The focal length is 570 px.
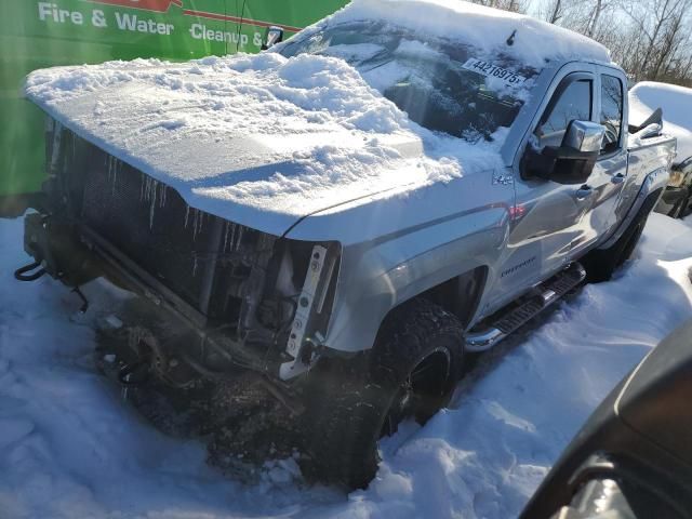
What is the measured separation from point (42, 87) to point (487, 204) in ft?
7.61

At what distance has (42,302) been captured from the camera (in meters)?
3.37

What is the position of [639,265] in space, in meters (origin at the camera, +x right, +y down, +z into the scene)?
(2.97, 0.06, 5.73)

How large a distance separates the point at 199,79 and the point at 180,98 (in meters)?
0.47

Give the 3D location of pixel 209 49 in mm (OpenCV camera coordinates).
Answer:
(-1388, -2134, 5742)

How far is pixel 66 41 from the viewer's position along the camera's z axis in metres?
4.65

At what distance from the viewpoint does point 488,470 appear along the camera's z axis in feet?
8.68

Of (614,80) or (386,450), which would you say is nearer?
(386,450)

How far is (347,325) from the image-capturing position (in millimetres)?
2094

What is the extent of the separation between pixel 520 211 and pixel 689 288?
10.5 ft

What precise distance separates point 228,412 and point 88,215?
4.10 ft

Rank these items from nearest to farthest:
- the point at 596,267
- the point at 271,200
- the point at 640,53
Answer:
the point at 271,200, the point at 596,267, the point at 640,53

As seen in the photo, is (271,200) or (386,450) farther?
(386,450)

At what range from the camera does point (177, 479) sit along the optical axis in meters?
2.39

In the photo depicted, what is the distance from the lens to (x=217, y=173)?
2.02 meters

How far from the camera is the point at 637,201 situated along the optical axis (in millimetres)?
5082

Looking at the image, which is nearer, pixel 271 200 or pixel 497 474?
pixel 271 200

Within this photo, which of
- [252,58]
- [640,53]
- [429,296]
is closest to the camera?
[429,296]

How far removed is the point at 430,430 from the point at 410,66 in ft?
6.84

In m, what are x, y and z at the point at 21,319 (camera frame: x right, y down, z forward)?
(-1.81, 0.33, 3.15)

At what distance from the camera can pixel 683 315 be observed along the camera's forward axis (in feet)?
15.0

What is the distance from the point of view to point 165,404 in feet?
9.34

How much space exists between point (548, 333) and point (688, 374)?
282 centimetres
